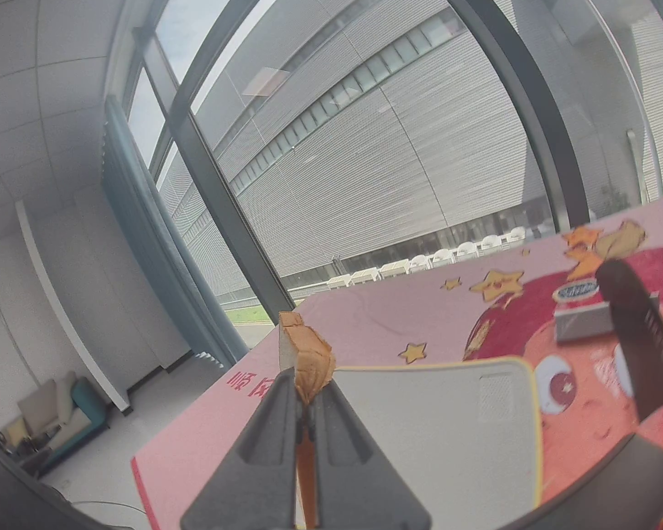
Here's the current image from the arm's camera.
**Question:** Tell me the distance from the viewpoint to point (198, 352). Measure in centimetres. Roughly is fine. Don't use digits.
**Answer:** two hundred forty-one centimetres

**Question:** How far back from the lens is point (446, 403)? Measure in centimetres. Roughly is fine. Don't use digits.
**Answer:** twenty centimetres

**Question:** Where along the depth axis is point (117, 314), counting from the camera? Measure in centimetres. Roughly is fine. Don't use digits.
**Answer:** two hundred thirteen centimetres

